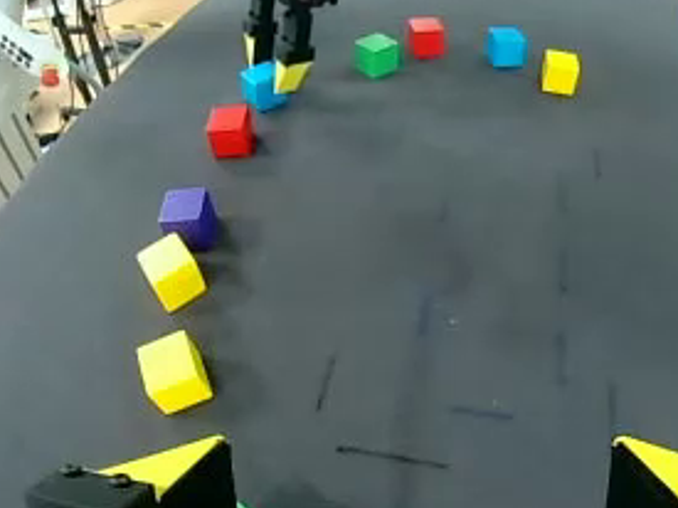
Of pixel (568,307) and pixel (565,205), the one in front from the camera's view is pixel (568,307).
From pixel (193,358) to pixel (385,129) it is two hundred forty-eight millimetres.
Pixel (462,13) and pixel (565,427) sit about four hundred eighty-nine millimetres from each other.
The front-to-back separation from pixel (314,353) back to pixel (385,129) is one hundred twenty-three millimetres.
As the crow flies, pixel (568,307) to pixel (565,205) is ninety-one millimetres.
